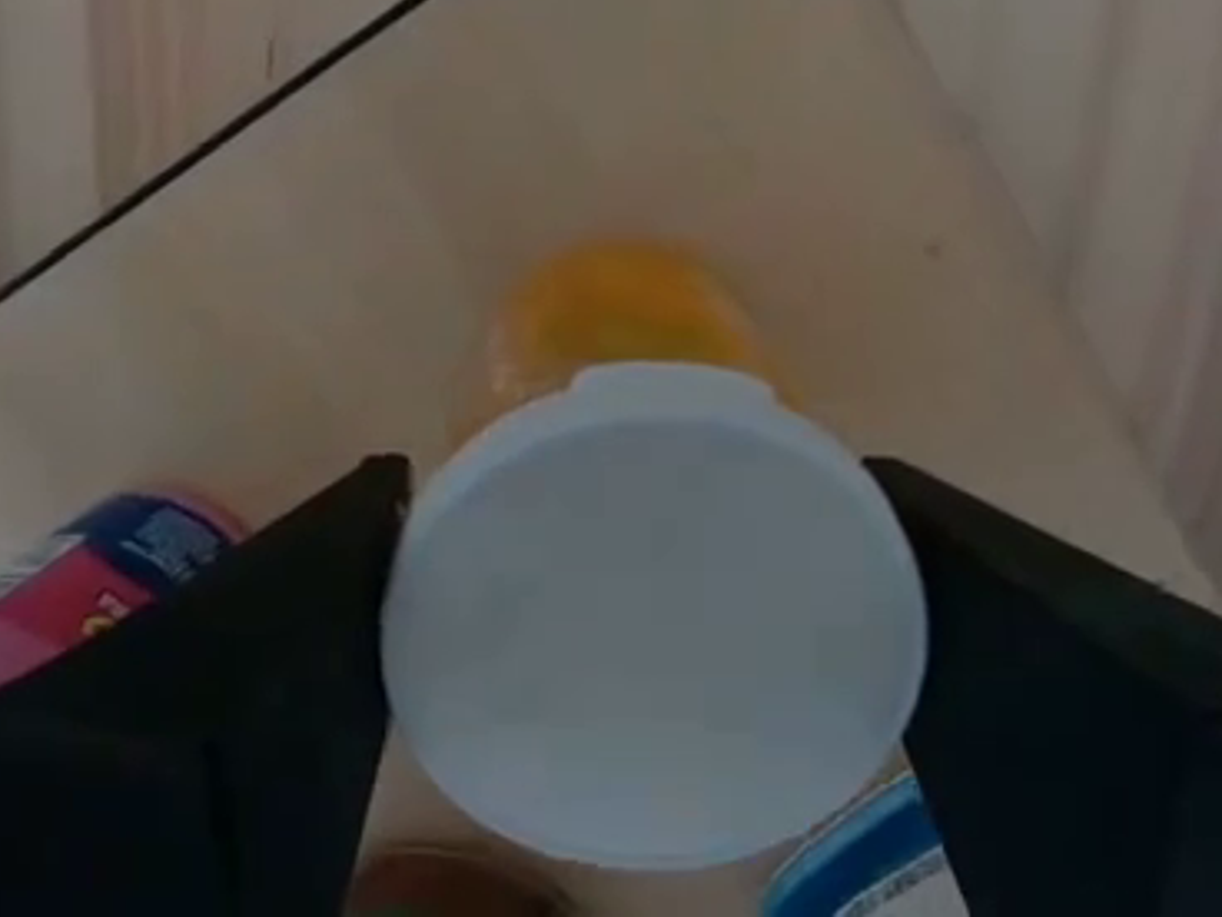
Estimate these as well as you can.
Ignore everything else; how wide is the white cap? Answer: Probably around 0.044 m.
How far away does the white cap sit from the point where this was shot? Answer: That's 0.086 m.
